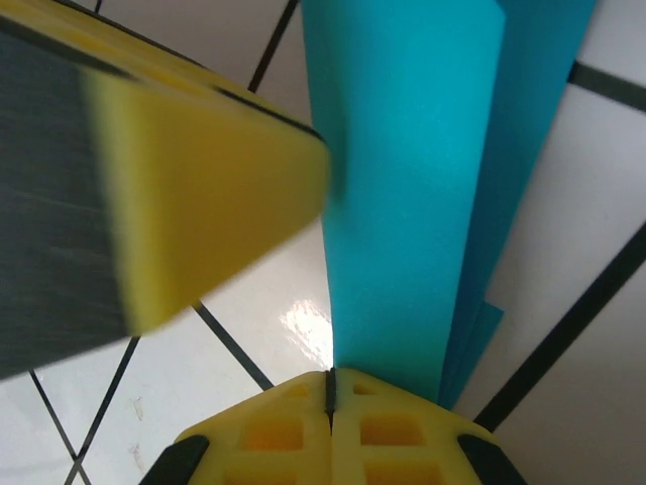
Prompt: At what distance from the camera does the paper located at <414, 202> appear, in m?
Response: 0.077 meters.

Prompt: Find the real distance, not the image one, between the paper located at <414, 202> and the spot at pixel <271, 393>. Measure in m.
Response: 0.047 meters.

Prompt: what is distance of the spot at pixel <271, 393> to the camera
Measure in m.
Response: 0.078 meters.

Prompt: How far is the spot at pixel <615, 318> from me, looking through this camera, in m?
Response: 0.070 meters.

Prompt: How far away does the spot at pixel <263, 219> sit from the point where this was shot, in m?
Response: 0.064 meters.

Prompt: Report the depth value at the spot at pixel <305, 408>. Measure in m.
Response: 0.072 meters.

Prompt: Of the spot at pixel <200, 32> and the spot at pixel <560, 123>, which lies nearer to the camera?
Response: The spot at pixel <560, 123>.

